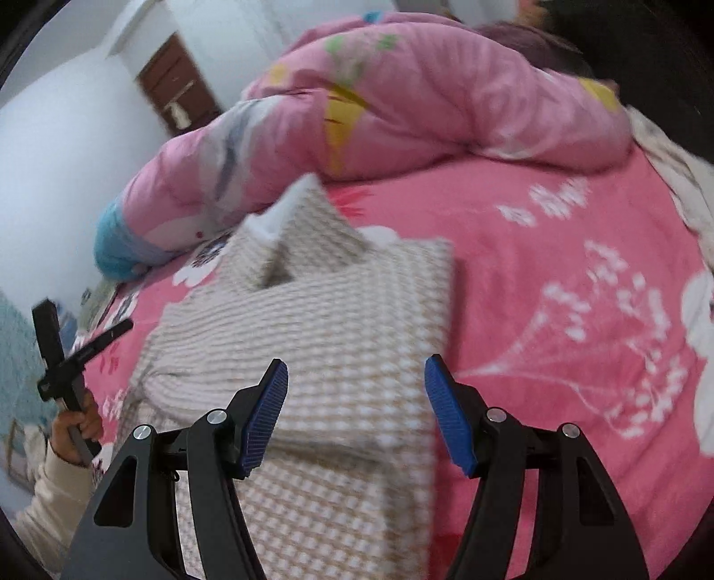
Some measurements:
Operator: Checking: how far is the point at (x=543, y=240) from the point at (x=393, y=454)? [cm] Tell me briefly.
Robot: A string stretched from the point at (x=543, y=240) to the point at (x=393, y=454) would measure 23.3 cm.
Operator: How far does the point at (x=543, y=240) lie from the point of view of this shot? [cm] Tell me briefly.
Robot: From the viewpoint of this photo, the point at (x=543, y=240) is 22.0 cm away.
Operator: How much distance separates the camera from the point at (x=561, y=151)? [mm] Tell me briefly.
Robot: The camera sees the point at (x=561, y=151) at a depth of 259 mm.
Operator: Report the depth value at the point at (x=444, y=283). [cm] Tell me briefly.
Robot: From the viewpoint of this photo, the point at (x=444, y=283) is 21.0 cm away.
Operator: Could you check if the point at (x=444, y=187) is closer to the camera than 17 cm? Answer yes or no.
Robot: no
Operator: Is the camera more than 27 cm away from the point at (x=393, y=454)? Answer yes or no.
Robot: no
